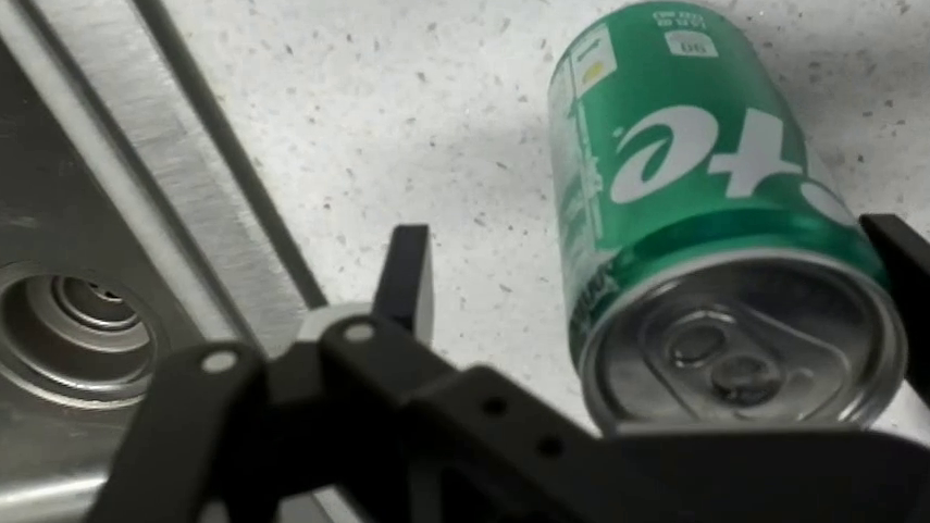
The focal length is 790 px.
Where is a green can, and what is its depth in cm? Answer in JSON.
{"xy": [734, 327], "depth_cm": 12.8}
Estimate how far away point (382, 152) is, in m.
0.233
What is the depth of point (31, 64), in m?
0.222
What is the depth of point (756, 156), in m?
0.139
